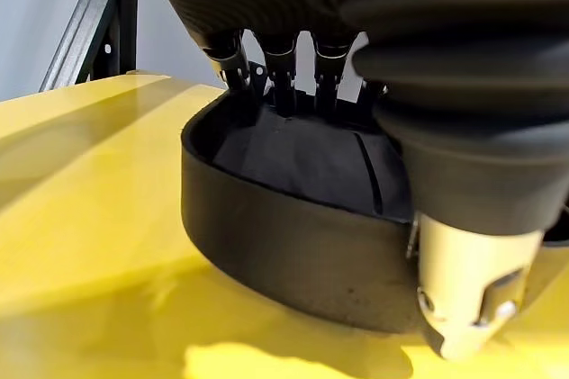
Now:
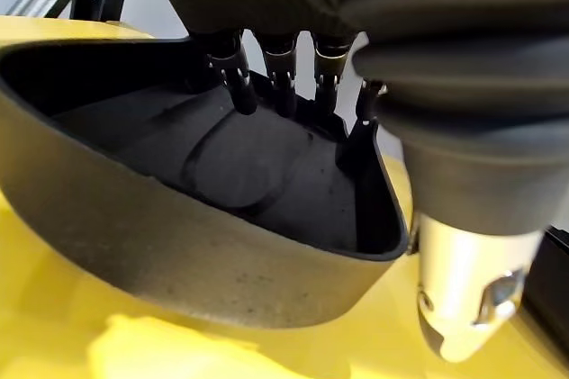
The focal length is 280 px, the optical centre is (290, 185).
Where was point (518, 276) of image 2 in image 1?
on the gripper
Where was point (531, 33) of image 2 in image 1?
on the gripper
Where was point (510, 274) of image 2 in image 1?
on the gripper
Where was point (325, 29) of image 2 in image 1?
on the gripper
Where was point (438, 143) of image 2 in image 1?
on the gripper
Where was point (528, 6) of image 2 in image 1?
on the gripper
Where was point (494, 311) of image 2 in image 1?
on the gripper
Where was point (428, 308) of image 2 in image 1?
on the gripper
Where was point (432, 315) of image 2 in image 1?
on the gripper
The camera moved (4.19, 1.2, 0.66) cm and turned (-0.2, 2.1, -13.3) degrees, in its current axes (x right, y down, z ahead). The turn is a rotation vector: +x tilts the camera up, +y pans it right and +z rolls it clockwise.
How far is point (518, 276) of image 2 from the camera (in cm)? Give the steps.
Match in image 1: it moves with the camera, so can't triangulate
Depth ~ 6.5 cm
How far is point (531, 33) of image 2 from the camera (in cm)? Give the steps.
Match in image 1: it moves with the camera, so can't triangulate
Depth ~ 4.3 cm
